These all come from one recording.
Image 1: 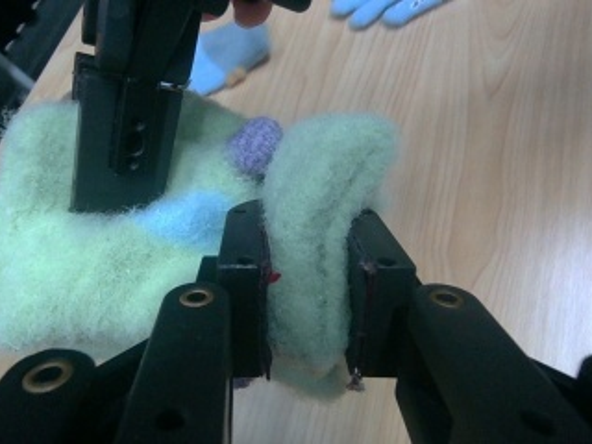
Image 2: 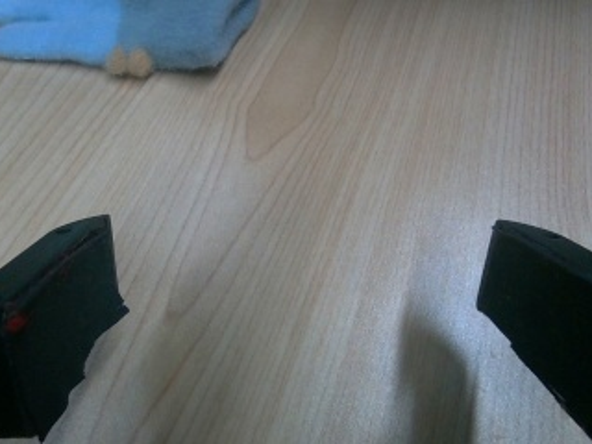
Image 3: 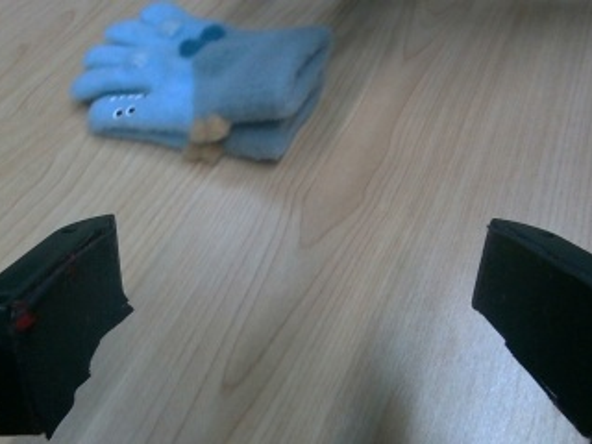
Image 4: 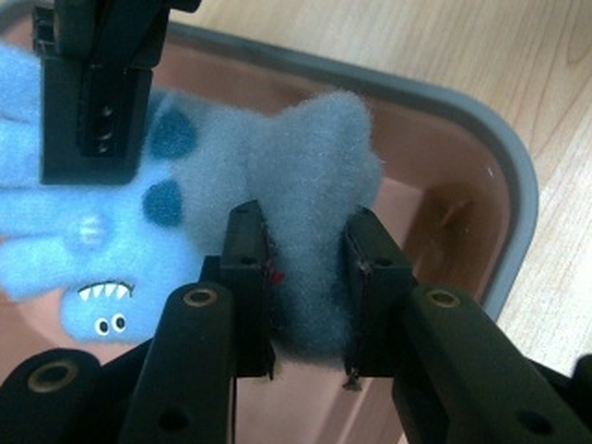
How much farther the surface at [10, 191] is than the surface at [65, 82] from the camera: 30 mm.
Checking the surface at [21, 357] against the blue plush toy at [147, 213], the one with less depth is the blue plush toy at [147, 213].
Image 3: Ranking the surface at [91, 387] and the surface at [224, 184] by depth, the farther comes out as the surface at [224, 184].
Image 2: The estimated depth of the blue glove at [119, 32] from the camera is 152 mm.
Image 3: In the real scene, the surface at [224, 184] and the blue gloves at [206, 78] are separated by 48 mm, point to point.
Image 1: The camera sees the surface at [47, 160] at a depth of 121 mm.
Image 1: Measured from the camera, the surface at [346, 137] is 91 mm away.
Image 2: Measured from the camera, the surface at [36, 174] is 131 mm away.
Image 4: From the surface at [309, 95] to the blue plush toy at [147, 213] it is 86 mm.
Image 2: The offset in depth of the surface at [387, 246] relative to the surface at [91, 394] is 26 mm.
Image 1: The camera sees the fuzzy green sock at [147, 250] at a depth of 98 mm.
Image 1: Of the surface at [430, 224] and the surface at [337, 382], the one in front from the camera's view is the surface at [337, 382].
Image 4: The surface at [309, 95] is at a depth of 158 mm.
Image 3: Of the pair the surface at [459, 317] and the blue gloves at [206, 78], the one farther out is the blue gloves at [206, 78].
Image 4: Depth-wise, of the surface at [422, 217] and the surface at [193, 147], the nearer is the surface at [193, 147].
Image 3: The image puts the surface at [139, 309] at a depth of 143 mm.
